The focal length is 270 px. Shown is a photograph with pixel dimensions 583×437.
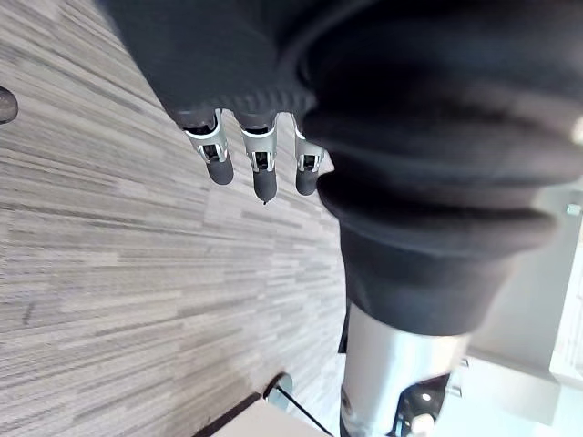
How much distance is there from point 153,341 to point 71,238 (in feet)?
1.195

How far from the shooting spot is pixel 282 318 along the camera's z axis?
1447 mm

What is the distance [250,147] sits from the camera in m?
0.146

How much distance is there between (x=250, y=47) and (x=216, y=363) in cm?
113.8

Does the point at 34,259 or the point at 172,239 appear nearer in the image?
the point at 34,259

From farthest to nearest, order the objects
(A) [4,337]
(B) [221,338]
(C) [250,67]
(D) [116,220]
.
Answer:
(B) [221,338] → (D) [116,220] → (A) [4,337] → (C) [250,67]

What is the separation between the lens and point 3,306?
467 mm

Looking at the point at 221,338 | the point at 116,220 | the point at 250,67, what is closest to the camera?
the point at 250,67

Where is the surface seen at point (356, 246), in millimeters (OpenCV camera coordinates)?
(13, 5, 64)

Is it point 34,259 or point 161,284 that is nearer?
point 34,259

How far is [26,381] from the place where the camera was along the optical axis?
0.512m

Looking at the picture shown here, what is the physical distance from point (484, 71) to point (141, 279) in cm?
78.7

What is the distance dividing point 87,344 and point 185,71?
0.744 m

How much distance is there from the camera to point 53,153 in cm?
49.3

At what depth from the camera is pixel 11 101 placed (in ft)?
1.413

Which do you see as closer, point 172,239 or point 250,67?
point 250,67

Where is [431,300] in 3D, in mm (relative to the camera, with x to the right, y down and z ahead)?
(28, 16, 58)

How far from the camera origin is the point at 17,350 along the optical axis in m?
0.493

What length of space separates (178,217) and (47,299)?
31.9cm

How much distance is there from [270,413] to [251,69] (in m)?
1.337

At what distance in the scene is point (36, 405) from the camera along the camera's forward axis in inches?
20.93

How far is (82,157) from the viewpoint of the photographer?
53.4 centimetres

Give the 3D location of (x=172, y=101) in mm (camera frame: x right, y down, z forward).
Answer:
(-40, -40, 88)
